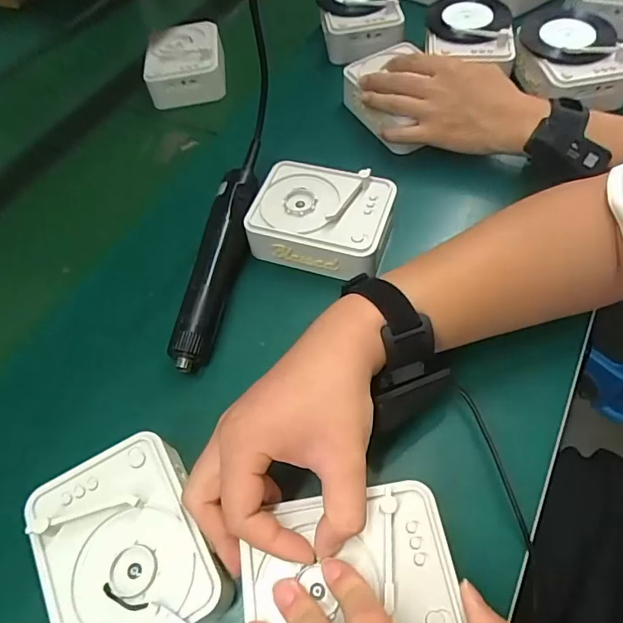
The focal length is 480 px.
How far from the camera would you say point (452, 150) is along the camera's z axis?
504 millimetres

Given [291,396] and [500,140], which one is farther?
[500,140]

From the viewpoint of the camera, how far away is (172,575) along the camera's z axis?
29.2 centimetres

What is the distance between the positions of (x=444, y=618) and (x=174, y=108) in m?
0.62

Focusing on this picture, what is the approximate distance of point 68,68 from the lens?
80.4 cm

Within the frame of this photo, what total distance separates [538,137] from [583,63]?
0.553 ft

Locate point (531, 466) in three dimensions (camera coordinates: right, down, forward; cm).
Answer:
(16.7, 11.8, 36.3)

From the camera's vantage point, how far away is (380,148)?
1.808 feet

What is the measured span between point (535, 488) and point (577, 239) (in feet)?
0.61

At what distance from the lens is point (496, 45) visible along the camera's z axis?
0.54 m

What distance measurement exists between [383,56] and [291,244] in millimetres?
269

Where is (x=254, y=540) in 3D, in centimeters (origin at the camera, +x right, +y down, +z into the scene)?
(-3.3, 13.2, 27.7)

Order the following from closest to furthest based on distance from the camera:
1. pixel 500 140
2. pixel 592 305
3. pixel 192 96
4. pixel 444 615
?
pixel 444 615
pixel 592 305
pixel 500 140
pixel 192 96

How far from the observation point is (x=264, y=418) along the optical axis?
10.90 inches

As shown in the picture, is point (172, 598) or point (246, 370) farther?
point (246, 370)

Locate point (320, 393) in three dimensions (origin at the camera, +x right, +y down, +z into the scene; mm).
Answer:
(6, 48, 282)

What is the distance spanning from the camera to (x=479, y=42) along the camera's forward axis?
1.802 ft

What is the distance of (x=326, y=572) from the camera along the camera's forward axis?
280 millimetres

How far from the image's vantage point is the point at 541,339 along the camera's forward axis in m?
0.39

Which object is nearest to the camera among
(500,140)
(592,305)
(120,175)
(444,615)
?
(444,615)

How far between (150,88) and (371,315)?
486mm

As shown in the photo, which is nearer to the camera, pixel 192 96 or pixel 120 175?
pixel 120 175
